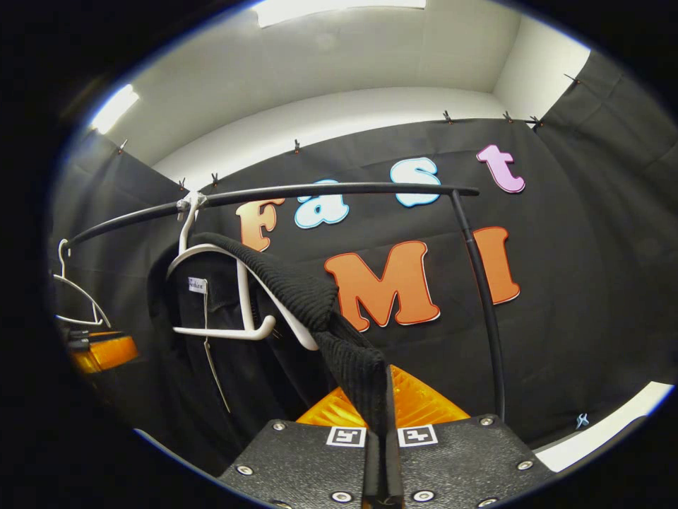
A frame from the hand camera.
the rail at pixel (318, 191) z-depth:
304 millimeters
estimated depth of the upright post at pixel (490, 321):
273 millimeters
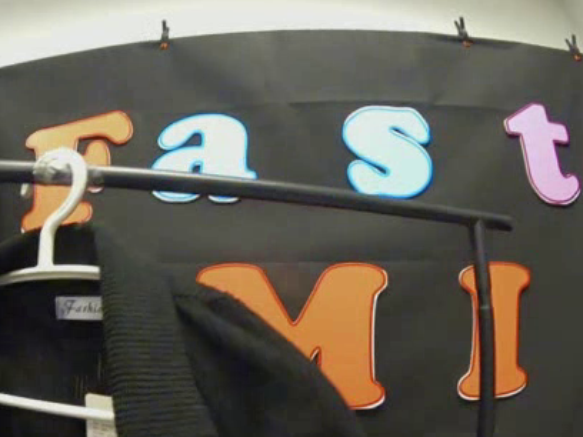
the spot at (157, 213) z-depth:
966 millimeters
estimated depth of the rail at pixel (177, 184):
349 millimeters
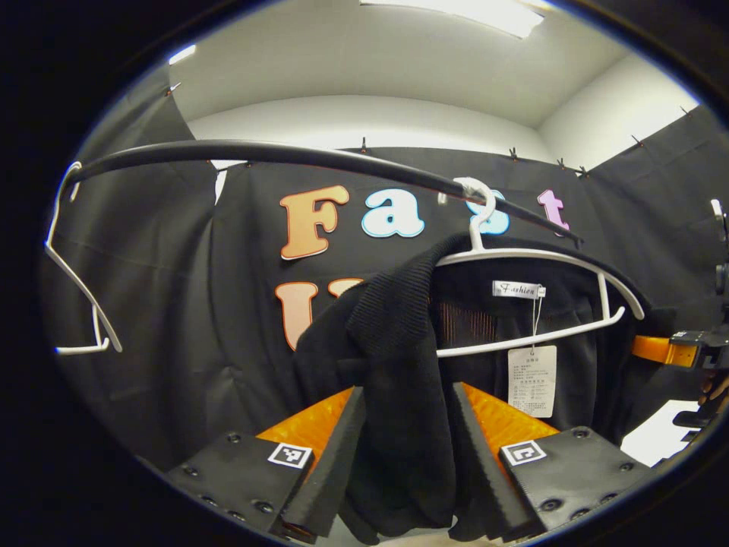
the spot at (219, 273) z-depth:
832 millimeters
estimated depth of the paper tag at pixel (532, 381):
163 millimeters
